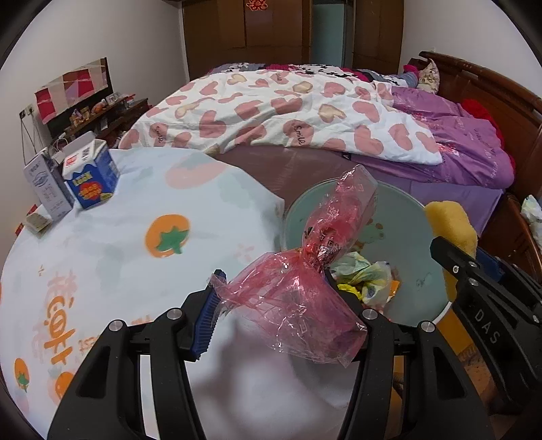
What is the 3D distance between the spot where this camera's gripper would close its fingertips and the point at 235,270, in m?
0.051

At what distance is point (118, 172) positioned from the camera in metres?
0.300

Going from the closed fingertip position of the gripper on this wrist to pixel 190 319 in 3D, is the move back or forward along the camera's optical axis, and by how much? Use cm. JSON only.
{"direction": "back", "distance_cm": 5.7}

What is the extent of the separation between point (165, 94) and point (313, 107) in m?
3.232

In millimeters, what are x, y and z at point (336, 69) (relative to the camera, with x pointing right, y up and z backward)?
(557, 1315, -1375)

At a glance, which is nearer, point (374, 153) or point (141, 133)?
point (374, 153)

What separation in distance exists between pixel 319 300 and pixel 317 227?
4.7 cm

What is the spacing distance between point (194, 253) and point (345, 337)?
0.154 metres

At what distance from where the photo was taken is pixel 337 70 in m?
1.320

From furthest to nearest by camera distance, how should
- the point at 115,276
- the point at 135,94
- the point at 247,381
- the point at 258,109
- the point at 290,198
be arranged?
the point at 135,94, the point at 290,198, the point at 258,109, the point at 115,276, the point at 247,381

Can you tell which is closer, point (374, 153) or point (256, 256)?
point (256, 256)

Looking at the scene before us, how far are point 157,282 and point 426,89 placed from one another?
79.30 inches

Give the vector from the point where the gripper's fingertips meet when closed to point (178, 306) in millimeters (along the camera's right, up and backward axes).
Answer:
(-76, -34, -19)

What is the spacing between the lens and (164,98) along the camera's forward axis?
2.665 m

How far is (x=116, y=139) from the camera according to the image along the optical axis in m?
1.574

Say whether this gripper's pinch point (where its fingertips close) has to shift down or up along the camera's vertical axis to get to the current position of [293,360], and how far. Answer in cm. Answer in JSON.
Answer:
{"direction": "down", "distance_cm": 6.3}

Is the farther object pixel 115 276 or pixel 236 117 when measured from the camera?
pixel 236 117

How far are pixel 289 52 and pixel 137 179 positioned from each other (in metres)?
3.086

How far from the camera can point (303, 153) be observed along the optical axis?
0.658 m

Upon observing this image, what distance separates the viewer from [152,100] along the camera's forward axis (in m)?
2.391

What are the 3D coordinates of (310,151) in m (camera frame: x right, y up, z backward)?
(0.127, 0.231, -0.650)

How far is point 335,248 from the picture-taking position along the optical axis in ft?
0.377

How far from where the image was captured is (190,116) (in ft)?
2.267

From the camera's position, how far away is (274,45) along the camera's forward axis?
7.172ft

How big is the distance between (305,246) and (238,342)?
0.085 metres

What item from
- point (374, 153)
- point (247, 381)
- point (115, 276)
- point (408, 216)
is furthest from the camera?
point (374, 153)

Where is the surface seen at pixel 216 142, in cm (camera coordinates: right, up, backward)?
(-19.0, 27.7, -67.1)
